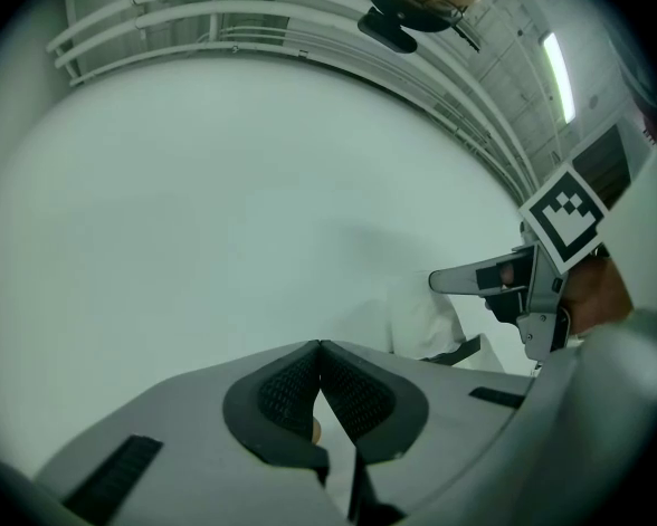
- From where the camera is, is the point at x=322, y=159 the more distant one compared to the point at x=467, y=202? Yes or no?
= no
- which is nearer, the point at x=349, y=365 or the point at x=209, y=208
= point at x=349, y=365
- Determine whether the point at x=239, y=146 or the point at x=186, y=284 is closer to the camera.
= point at x=186, y=284
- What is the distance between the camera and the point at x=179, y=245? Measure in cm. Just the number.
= 17.8
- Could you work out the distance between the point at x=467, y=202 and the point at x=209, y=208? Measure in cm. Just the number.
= 77.1
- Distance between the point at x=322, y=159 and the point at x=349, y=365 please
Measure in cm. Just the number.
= 35.2
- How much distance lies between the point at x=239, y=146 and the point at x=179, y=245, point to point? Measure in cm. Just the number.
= 21.6
